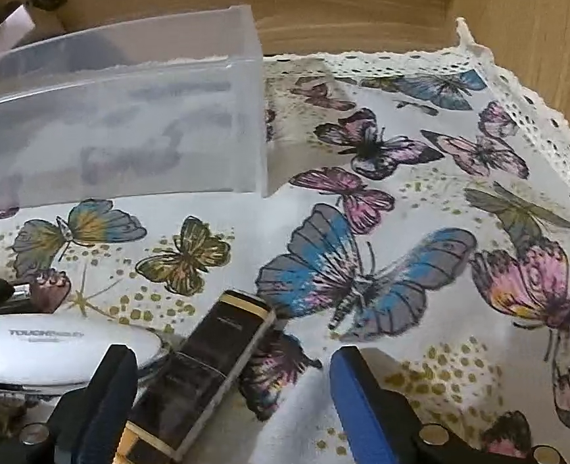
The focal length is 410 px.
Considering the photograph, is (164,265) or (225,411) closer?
(225,411)

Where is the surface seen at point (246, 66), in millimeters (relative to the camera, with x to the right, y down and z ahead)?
(-15, -73, 170)

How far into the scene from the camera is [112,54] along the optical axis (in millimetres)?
307

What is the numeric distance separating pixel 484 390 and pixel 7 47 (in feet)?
1.511

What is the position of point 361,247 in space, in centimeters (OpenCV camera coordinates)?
(3.5, 0.7, 18.4)

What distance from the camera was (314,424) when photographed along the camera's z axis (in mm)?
119

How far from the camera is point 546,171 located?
23.9cm

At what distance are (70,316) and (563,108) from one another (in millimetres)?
314

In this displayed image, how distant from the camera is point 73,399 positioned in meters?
0.078

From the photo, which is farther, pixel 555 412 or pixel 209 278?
pixel 209 278

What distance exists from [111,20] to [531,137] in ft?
1.392

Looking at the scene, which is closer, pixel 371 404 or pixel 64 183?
pixel 371 404

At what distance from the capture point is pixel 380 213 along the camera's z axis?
20.3 cm

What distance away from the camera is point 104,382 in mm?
87

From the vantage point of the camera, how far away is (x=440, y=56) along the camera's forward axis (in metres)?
0.351

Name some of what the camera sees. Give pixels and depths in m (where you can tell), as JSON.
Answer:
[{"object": "glossy dark gold-trimmed bar", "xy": [195, 373], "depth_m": 0.128}, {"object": "lace-edged butterfly-print cloth", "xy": [373, 274]}, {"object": "frosted rectangular plastic bin", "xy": [110, 136], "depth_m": 0.187}, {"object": "smooth white wand", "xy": [4, 347], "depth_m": 0.114}]

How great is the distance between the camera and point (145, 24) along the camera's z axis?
285 mm
